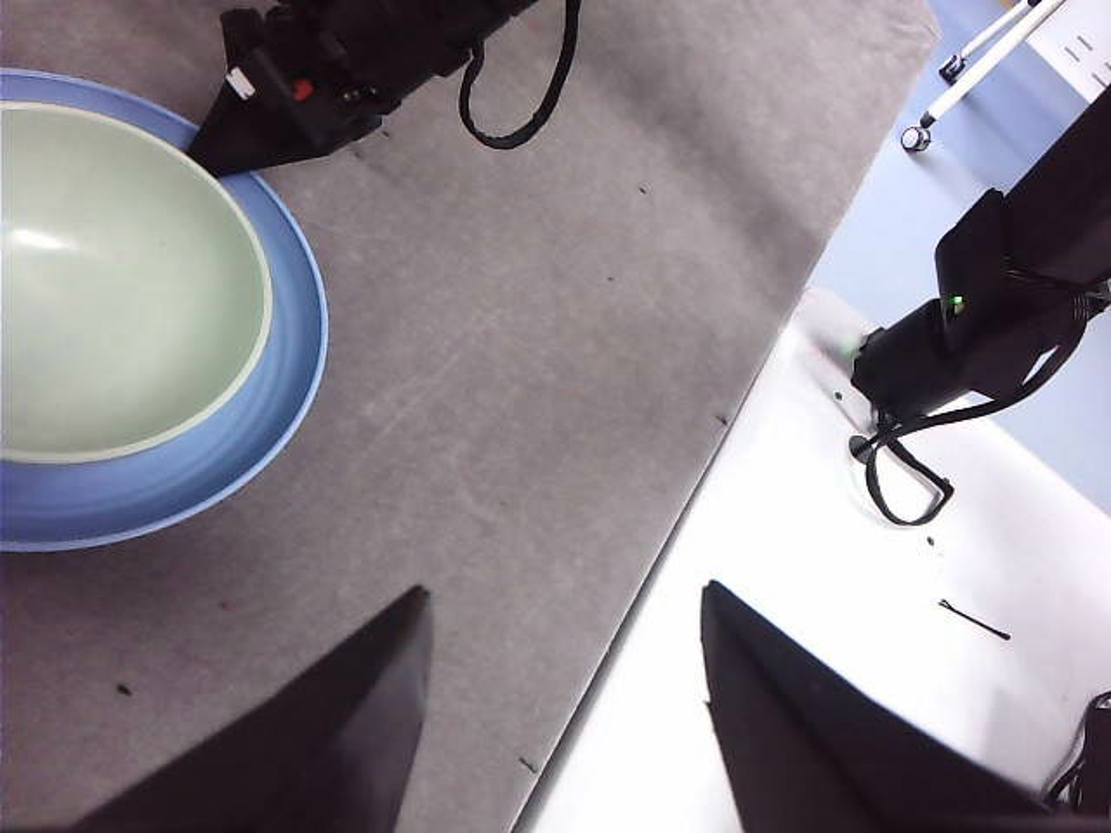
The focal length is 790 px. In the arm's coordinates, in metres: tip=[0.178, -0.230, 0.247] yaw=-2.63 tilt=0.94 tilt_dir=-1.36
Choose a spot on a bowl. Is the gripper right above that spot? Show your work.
Bowl: at (105, 278)
Where the gripper would land: (355, 766)
Offset right in the picture ~ -0.129 m
Offset up in the picture ~ 0.183 m
Picture right, in the arm's axes = (cos(yaw), sin(yaw)) = (cos(-2.63), sin(-2.63)) = (-0.872, -0.490)
Picture up, in the arm's axes = (-sin(yaw), cos(yaw)) = (0.490, -0.872)
Move = offset right * picture right + offset up * picture up = -0.129 * (-0.872, -0.490) + 0.183 * (0.490, -0.872) = (0.202, -0.096) m
Goal = tip + move = (0.178, -0.230) + (0.202, -0.096) = (0.380, -0.326) m
Length of the move = sqrt(0.202**2 + (-0.096)**2) = 0.224 m
Lined up (within 0.02 m)? 0.224 >= 0.02, so no
